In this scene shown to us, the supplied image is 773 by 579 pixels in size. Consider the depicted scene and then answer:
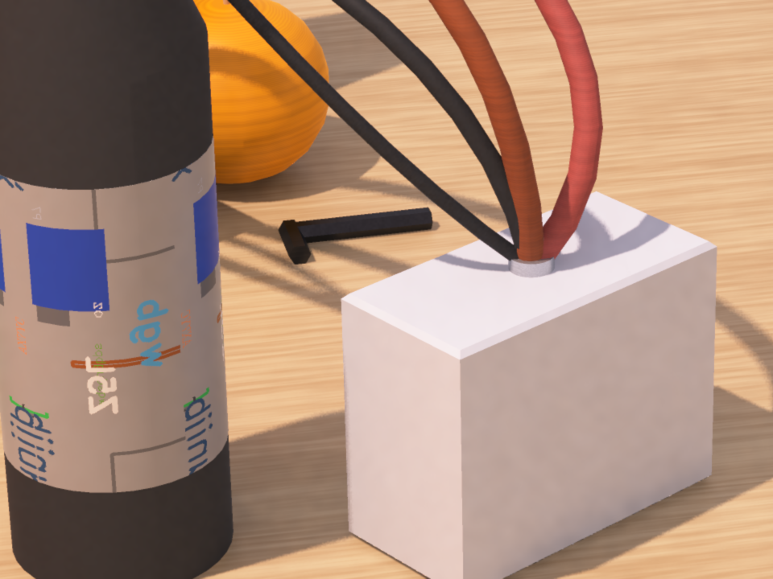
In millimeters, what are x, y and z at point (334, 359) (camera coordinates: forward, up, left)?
(1265, -26, 20)

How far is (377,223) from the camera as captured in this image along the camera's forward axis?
4.443 feet

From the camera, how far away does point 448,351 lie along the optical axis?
3.522 ft

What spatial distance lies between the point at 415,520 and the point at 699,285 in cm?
12.6

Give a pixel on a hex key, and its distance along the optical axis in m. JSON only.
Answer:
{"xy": [349, 228], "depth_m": 1.352}

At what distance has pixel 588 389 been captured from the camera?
43.97 inches

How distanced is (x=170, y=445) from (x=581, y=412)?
0.14 metres

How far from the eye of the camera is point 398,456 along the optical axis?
3.650 feet

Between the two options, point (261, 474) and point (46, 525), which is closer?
point (46, 525)

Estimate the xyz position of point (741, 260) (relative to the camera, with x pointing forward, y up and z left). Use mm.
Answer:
(1330, 11, -141)

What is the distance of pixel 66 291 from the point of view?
1.07 meters

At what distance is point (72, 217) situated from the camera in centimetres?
105.6

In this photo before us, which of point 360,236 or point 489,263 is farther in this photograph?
point 360,236

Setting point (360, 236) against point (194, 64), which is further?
point (360, 236)

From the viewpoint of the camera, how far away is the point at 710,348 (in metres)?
1.15

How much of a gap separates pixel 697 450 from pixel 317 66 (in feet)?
0.96

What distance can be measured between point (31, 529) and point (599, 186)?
364mm

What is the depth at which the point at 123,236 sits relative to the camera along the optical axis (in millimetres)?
1060
